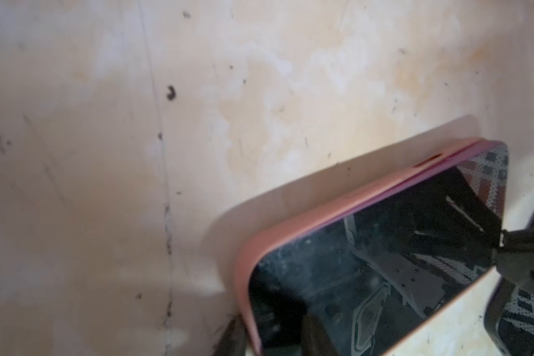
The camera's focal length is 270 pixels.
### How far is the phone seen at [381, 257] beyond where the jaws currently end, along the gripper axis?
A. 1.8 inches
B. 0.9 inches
B

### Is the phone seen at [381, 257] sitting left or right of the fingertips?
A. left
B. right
B

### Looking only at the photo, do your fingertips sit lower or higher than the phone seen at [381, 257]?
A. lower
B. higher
A

